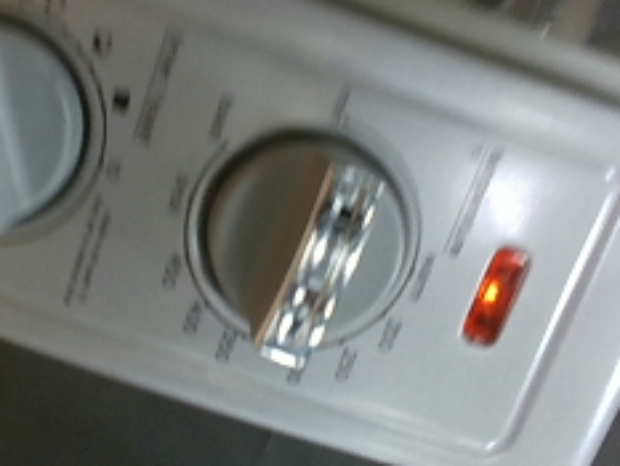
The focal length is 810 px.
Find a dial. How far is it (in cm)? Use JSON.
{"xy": [310, 233], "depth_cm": 12.8}
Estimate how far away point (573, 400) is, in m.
0.161
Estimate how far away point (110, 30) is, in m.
0.144
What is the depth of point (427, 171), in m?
0.148
